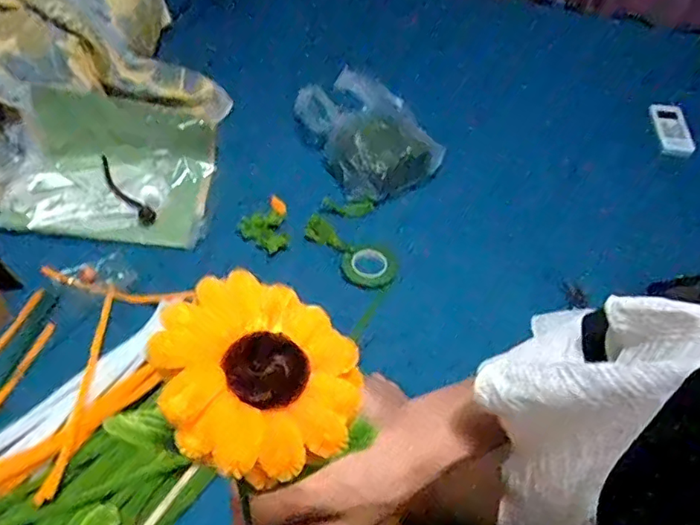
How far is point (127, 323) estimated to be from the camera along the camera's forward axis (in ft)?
2.171

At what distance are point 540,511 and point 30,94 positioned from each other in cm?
78.3

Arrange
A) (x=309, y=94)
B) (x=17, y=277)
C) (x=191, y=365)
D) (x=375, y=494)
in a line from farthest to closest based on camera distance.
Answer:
(x=309, y=94) → (x=17, y=277) → (x=375, y=494) → (x=191, y=365)

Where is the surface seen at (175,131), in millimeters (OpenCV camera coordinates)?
(-259, -193, 788)

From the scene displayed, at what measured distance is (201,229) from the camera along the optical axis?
76.5 cm

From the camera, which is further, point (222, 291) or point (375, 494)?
point (375, 494)

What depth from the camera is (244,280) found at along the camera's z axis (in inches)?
7.28

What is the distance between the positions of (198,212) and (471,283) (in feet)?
1.302

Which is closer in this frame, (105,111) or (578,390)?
(578,390)

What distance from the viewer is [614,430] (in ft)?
0.883

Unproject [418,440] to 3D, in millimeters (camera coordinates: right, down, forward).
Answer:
(42, 111, 343)

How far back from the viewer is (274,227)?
780 mm

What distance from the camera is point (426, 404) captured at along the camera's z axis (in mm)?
365

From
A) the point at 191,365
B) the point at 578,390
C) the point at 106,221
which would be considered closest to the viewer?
the point at 191,365

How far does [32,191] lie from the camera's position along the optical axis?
75.1cm

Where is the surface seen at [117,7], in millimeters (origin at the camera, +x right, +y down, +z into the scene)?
(-400, -437, 909)

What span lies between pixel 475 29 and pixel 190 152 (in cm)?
44.3

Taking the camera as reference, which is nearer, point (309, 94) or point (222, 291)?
point (222, 291)

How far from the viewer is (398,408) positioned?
36.0 centimetres

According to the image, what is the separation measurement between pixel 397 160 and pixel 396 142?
0.051 meters

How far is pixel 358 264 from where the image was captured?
0.746 meters

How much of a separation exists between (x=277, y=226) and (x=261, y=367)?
62.4 cm

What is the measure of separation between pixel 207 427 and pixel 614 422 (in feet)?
0.674
